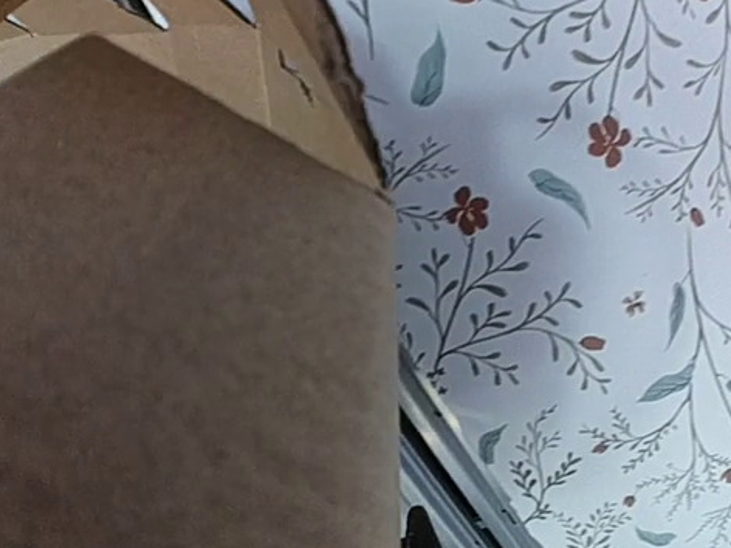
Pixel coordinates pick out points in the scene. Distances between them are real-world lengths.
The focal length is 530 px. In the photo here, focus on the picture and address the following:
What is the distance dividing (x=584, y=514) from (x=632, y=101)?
0.213 m

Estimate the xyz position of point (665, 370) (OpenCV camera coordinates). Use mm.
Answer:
(133, 44, 208)

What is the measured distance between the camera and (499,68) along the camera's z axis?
0.605 feet

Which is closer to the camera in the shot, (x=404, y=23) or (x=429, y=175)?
(x=404, y=23)

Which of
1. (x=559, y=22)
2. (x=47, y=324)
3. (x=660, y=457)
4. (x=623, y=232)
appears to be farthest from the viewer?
(x=660, y=457)

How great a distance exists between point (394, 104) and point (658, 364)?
0.528 feet

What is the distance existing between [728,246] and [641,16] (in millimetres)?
98

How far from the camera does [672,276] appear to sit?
0.192 m

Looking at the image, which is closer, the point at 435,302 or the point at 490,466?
the point at 435,302

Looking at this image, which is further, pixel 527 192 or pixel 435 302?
pixel 435 302

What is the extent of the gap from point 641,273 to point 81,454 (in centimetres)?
20.4

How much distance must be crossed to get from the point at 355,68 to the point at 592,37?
0.094 metres

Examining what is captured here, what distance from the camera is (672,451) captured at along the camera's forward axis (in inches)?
8.71

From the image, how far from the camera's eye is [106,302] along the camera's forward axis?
0.271 feet

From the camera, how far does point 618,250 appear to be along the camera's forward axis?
0.642 feet

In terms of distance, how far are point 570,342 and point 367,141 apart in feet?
0.399

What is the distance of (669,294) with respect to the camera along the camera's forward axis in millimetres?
195

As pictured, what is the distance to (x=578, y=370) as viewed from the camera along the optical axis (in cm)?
22.1

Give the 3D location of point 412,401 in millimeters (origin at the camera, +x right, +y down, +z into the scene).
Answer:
(23, 63, 255)

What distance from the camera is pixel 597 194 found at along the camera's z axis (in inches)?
7.51

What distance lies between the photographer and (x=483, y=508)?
0.888ft

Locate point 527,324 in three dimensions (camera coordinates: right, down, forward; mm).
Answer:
(70, 22, 221)

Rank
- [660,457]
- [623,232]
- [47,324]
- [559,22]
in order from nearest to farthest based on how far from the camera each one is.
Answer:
[47,324] → [559,22] → [623,232] → [660,457]
